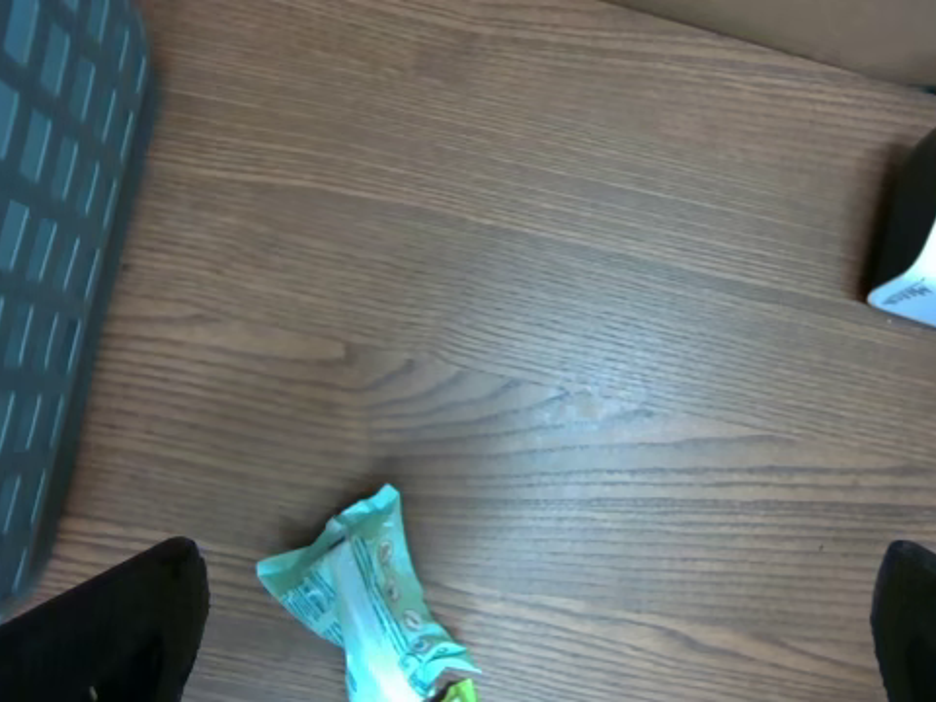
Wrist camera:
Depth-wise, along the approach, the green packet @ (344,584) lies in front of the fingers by 0.159 m.
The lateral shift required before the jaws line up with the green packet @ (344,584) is 0.092 m left.
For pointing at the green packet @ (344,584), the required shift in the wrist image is down.
